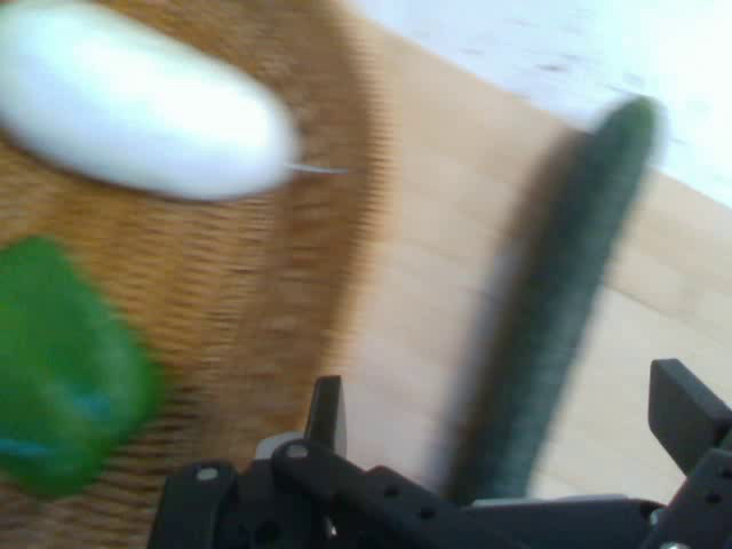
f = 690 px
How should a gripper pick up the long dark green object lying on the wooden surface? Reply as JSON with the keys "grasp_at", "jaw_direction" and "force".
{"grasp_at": "near the middle of its length", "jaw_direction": "closing across its narrow width", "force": "gentle but firm, so it is not bruised"}
Can you tell how far the surface at 126,26 is from the camera? In inches, please.
10.1 inches
Quick one: the radish at 137,102 or the cucumber at 561,297, which is farther out from the camera?
the cucumber
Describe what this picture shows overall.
A woven brown basket on the left holds a smooth white object with a thin tail and a glossy green item. To its right, a long cucumber lies on a pale wooden surface, with a white area beyond it. Black gripper parts are visible along the bottom edge.
distance from camera to the basket at 264,297? In inches, please.
10.9 inches
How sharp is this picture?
Blurry, with soft edges
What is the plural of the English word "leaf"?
The plural of "leaf" is "leaves".
